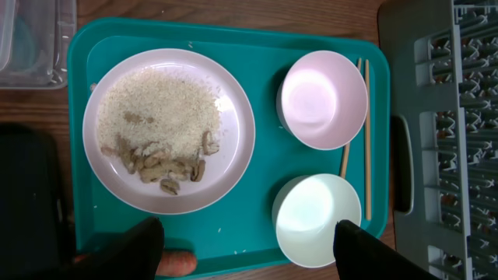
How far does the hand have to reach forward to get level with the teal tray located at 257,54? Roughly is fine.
About 27 cm, forward only.
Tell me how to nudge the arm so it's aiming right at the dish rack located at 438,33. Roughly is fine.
That's 23 cm to the right and 6 cm up.
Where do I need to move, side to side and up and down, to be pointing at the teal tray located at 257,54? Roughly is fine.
Shift it 1 cm to the right and 3 cm up.
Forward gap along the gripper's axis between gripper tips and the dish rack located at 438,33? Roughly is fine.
26 cm along the approach axis.
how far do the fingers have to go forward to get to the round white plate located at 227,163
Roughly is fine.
About 20 cm.
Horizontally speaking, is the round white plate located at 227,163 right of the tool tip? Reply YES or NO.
NO.
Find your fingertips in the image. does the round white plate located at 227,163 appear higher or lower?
The round white plate located at 227,163 is higher in the image.
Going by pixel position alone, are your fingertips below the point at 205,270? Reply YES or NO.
NO.
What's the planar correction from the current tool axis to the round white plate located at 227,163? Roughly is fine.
The sideways and vertical offset from the gripper's axis to the round white plate located at 227,163 is 3 cm to the left and 9 cm down.
